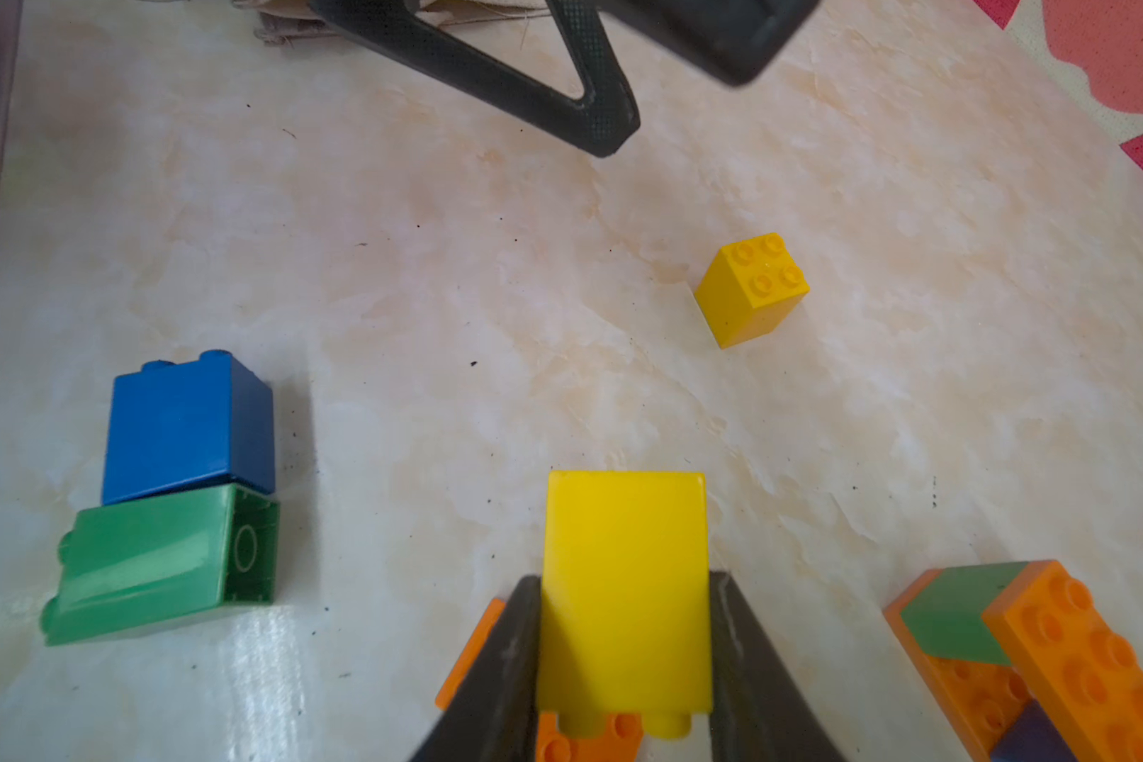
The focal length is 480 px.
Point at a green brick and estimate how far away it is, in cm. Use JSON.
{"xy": [159, 558], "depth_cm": 13.2}
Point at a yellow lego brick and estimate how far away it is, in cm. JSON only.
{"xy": [627, 547], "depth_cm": 8.7}
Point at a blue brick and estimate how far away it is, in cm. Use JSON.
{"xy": [193, 414], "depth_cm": 15.0}
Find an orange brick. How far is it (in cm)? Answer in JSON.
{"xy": [1119, 721], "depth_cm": 13.9}
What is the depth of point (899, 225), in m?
0.305
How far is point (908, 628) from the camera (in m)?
0.187
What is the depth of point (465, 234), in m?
0.237
